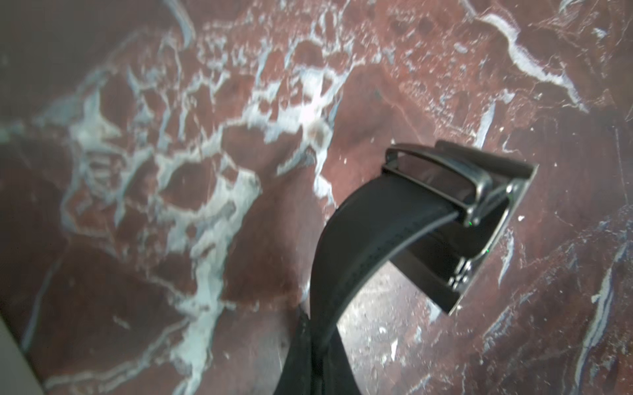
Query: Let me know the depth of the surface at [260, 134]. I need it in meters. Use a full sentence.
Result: The surface at [260, 134] appears at a camera distance of 0.115m.
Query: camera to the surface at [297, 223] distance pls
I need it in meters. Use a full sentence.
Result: From where the picture was taken, the surface at [297, 223] is about 0.120m away.
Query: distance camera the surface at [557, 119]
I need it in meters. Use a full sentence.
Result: The depth of the surface at [557, 119] is 0.164m.
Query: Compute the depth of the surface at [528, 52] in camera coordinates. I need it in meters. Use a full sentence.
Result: The distance between the lens and the surface at [528, 52] is 0.156m.
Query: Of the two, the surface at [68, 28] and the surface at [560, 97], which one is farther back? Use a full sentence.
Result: From the camera's viewpoint, the farther of the surface at [68, 28] and the surface at [560, 97] is the surface at [560, 97].
